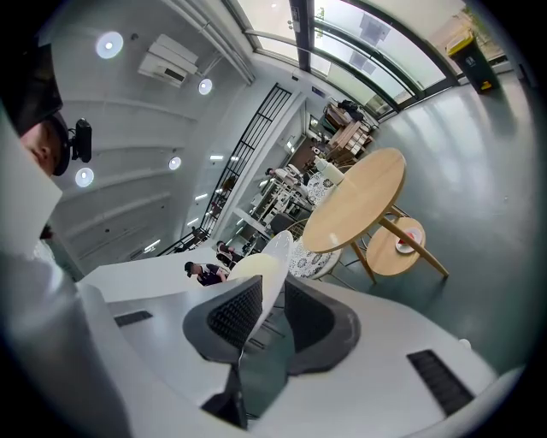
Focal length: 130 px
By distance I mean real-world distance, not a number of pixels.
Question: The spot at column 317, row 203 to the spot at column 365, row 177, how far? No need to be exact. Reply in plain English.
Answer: Close to 63 centimeters.

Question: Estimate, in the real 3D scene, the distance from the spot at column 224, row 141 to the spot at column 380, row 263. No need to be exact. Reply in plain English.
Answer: That's roughly 594 centimeters.

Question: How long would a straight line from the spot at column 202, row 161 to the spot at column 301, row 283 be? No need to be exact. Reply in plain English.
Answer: About 581 centimeters, straight-line.

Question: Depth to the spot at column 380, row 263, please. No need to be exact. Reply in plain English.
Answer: Close to 57 centimeters.

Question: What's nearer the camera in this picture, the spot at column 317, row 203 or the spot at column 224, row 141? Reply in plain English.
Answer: The closer one is the spot at column 317, row 203.

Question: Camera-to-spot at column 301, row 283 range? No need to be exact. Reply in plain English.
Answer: Around 9 centimeters.

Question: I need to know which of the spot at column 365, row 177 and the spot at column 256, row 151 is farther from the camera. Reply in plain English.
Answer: I'd go with the spot at column 256, row 151.

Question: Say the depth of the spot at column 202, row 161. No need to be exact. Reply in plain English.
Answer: About 463 centimeters.

